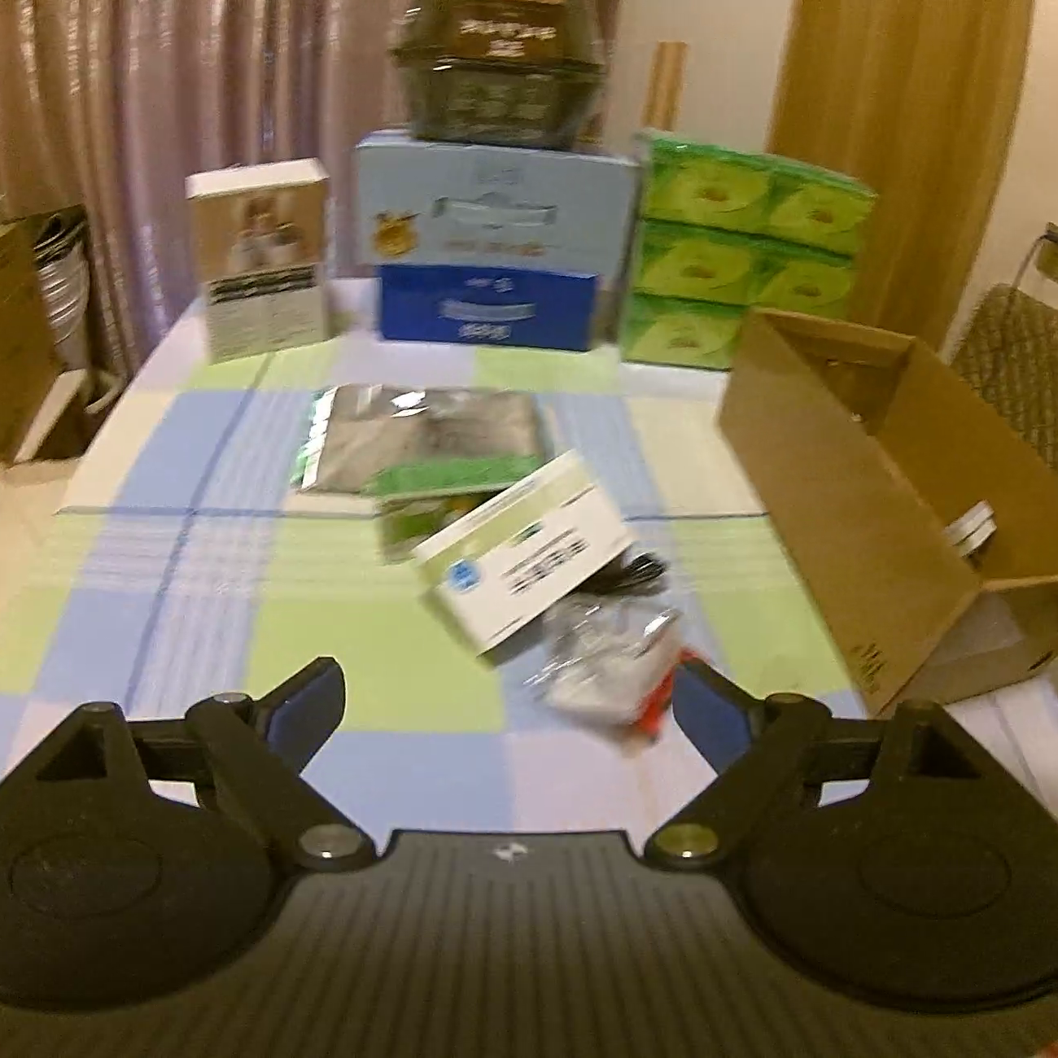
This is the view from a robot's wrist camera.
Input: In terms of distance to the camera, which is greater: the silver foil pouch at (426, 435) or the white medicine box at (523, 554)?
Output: The silver foil pouch
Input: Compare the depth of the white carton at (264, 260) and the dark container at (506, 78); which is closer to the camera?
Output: The dark container
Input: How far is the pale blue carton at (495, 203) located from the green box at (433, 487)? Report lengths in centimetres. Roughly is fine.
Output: 31 centimetres
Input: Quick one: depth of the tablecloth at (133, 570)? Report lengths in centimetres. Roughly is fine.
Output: 36 centimetres
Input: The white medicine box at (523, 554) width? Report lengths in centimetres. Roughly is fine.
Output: 7 centimetres
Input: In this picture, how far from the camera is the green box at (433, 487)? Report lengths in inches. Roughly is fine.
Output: 15 inches
